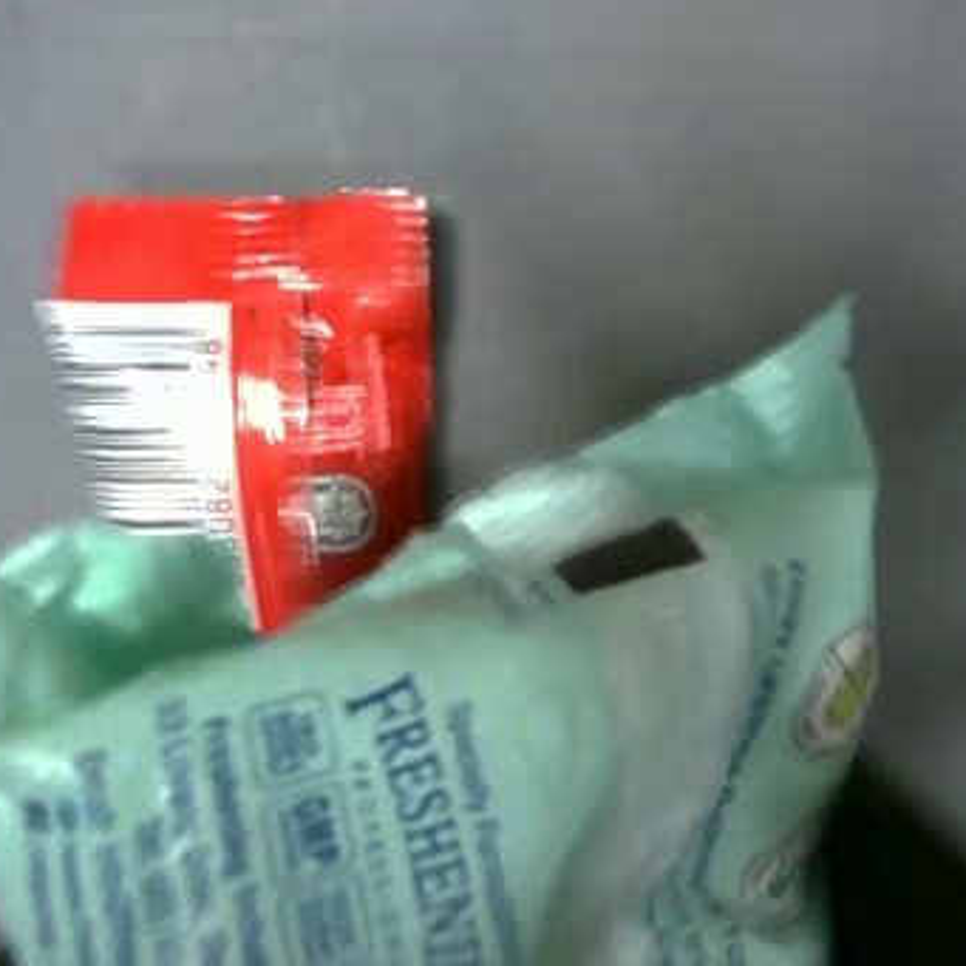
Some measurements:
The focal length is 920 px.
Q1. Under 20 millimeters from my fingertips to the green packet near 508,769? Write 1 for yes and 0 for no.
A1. 0

